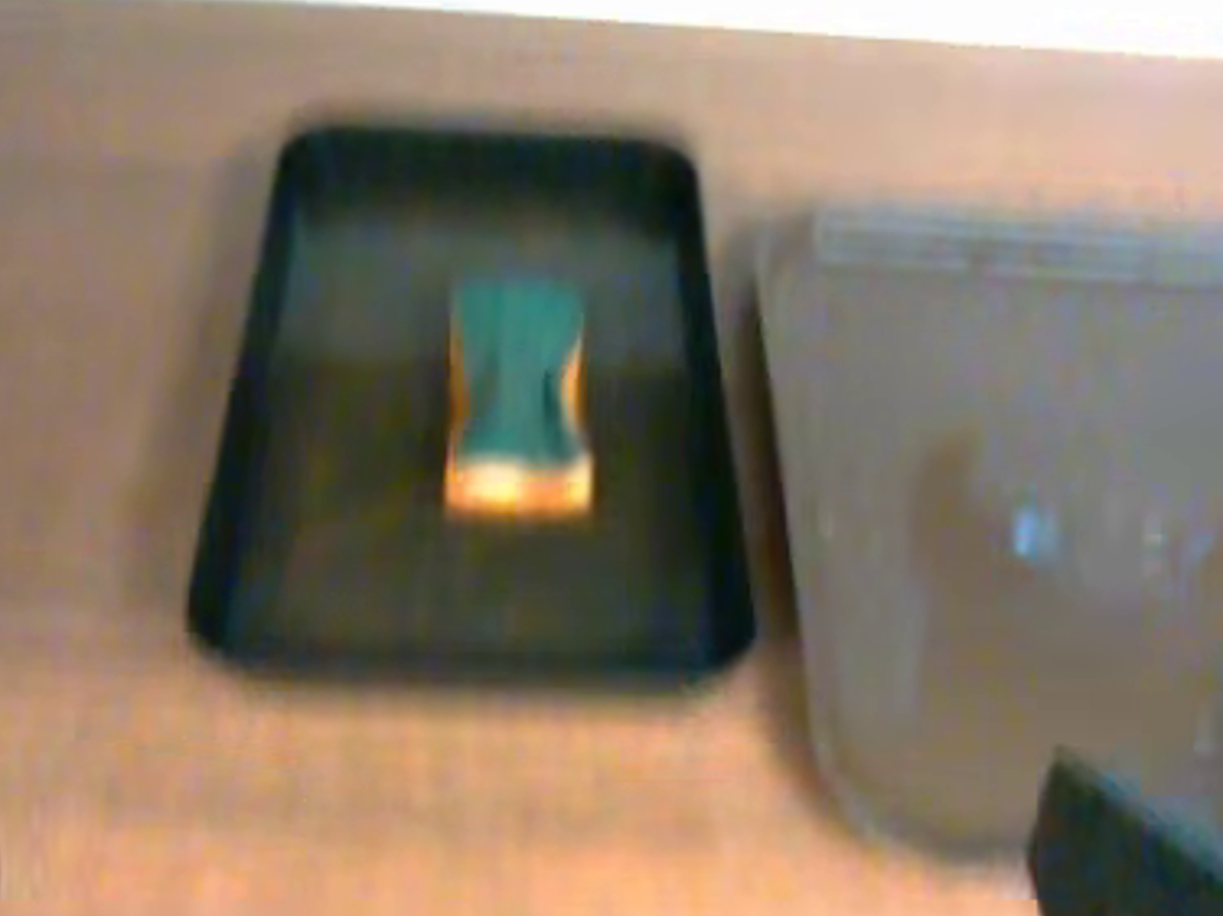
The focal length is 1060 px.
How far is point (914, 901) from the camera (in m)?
0.335
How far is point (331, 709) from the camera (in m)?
0.360
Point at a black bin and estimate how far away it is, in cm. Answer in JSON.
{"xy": [464, 614], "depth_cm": 37.9}
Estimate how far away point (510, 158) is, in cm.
48.7
